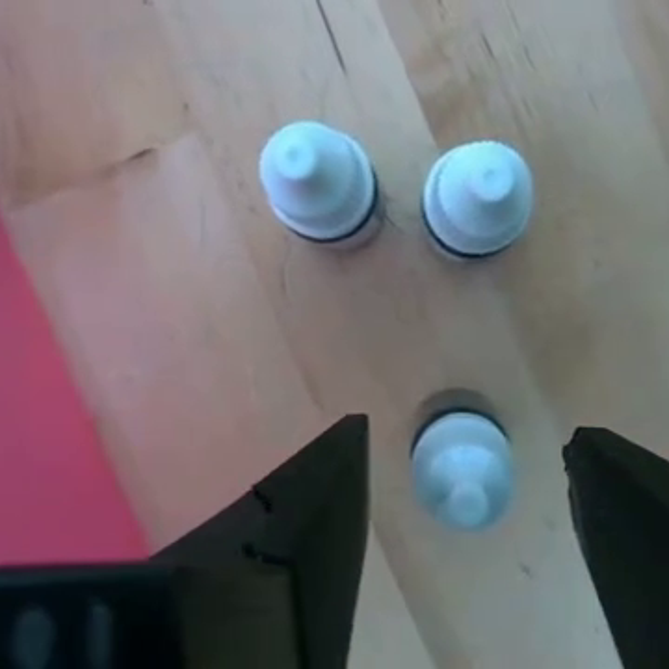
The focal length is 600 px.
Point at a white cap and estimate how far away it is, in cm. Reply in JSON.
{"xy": [480, 177], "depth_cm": 8.5}
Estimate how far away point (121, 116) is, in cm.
12.8
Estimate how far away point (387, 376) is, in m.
0.134
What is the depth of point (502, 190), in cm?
8.4
